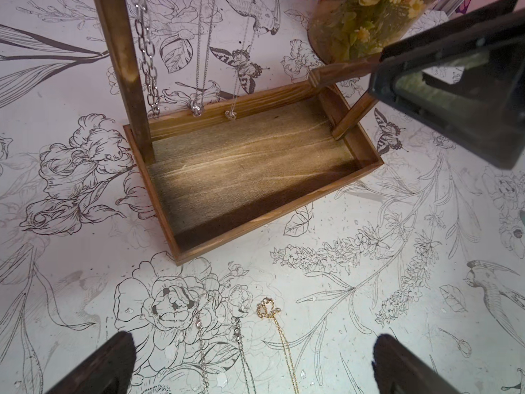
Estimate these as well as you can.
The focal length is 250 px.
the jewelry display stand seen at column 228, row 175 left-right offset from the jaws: left: 3.4 cm
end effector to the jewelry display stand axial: 23.6 cm
